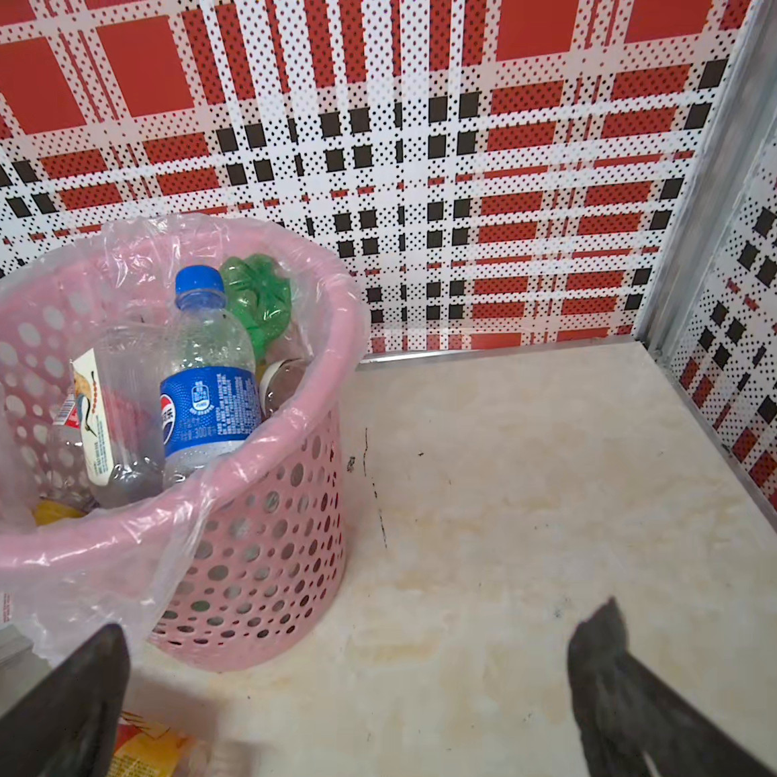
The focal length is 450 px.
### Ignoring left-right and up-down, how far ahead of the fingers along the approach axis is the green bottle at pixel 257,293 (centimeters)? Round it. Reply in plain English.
Counting only the direction the gripper points, the green bottle at pixel 257,293 is ahead of the jaw tips by 25 centimeters.

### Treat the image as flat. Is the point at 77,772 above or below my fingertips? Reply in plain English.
The point at 77,772 appears below the fingertips in the image.

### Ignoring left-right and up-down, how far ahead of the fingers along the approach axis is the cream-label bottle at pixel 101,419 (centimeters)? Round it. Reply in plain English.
Counting only the direction the gripper points, the cream-label bottle at pixel 101,419 is ahead of the jaw tips by 17 centimeters.

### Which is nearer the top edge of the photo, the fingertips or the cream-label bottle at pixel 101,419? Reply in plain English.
The cream-label bottle at pixel 101,419 is nearer the top of the photo than the fingertips.

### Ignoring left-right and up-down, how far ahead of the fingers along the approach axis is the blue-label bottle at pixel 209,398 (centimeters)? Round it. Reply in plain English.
Counting only the direction the gripper points, the blue-label bottle at pixel 209,398 is ahead of the jaw tips by 16 centimeters.

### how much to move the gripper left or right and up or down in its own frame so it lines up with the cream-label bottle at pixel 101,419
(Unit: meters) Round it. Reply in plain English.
The in-plane displacement from the gripper axis to the cream-label bottle at pixel 101,419 amounts to 0.14 meters left and 0.04 meters down.

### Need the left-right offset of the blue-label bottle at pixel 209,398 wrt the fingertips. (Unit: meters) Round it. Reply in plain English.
Compared with the fingertips, the blue-label bottle at pixel 209,398 sits off to the side by 0.07 meters left.

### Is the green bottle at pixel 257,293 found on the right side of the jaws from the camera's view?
no

